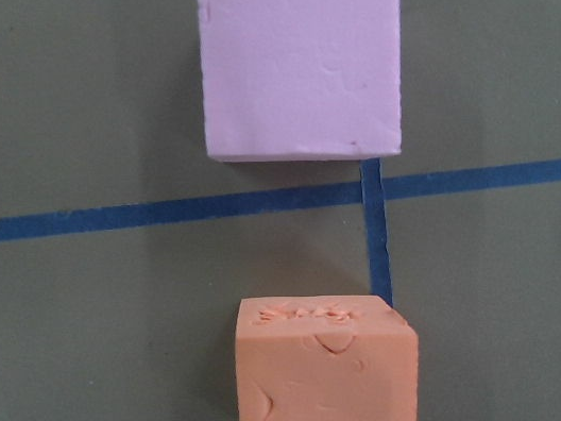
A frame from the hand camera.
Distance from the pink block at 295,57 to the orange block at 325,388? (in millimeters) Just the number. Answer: 105
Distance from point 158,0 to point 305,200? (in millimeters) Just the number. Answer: 101
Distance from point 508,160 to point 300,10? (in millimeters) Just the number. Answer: 123
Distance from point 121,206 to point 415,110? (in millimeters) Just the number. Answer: 132
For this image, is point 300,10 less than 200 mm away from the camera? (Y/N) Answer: Y
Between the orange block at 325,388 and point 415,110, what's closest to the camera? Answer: orange block at 325,388
